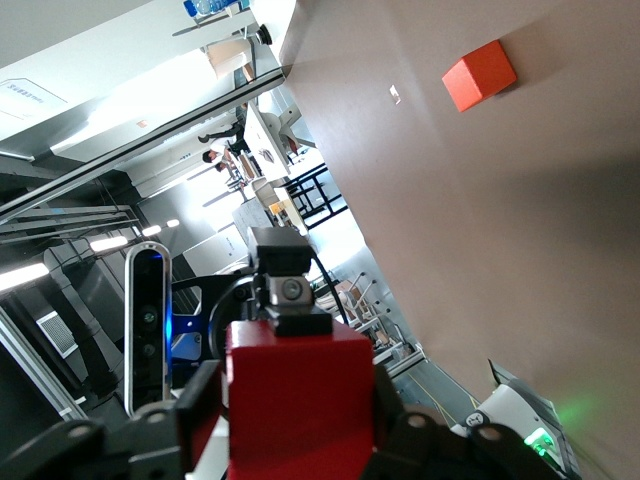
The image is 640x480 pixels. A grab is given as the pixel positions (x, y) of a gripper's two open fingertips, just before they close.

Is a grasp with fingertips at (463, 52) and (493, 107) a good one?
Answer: Yes

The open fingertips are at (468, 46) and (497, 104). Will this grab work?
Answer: Yes

